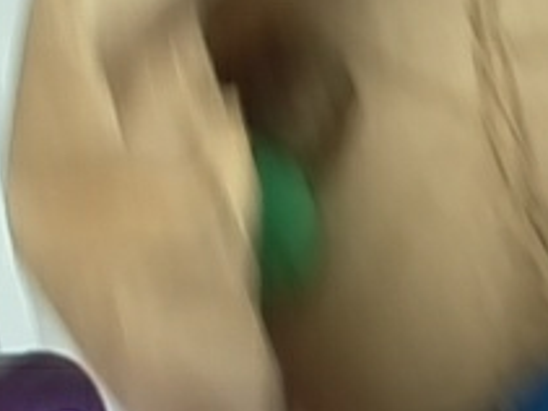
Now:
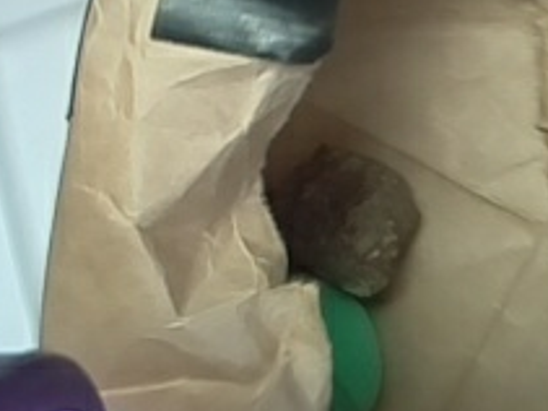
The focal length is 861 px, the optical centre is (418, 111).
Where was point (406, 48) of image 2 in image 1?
out of view
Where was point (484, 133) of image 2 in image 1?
[417, 17]
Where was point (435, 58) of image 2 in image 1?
out of view
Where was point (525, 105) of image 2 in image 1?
out of view
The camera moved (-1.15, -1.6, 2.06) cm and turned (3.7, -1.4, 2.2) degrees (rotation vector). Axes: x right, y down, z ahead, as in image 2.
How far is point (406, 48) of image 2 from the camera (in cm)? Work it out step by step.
Same point in image 1: out of view, so can't triangulate
Depth by eye ≈ 21.7 cm
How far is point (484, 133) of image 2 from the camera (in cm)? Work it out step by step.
Same point in image 1: (417, 17)
Lens distortion: small
Corrected for the turn = (417, 17) rotated by (-3.7, 1.4, -2.2) degrees = (435, 73)
Disparity in y = 73 - 133 = -60 px
Pixels from centre = 73 - 111 = -38 px
Depth = (focal length · move down - pixels from centre · move ahead) / disparity = (861 · (-1.6) - (-38) · 2.06) / (-60) = (-1377.6 - (-78.28)) / (-60) = -1299.32 / (-60) = 21.7 cm
